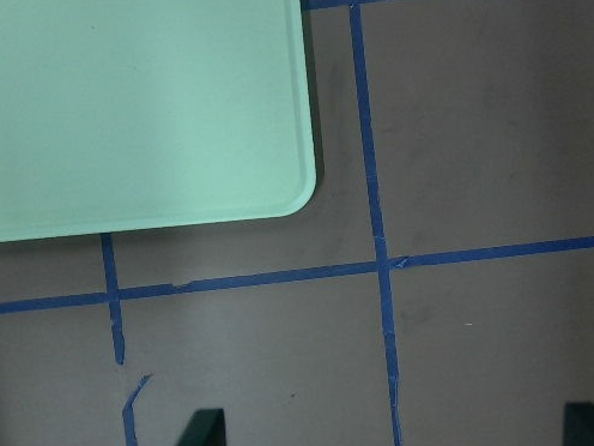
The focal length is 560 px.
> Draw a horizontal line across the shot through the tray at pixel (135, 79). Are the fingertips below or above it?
below
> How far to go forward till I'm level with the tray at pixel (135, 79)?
34.8 cm
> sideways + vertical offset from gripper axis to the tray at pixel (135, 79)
left 20.5 cm / up 14.5 cm
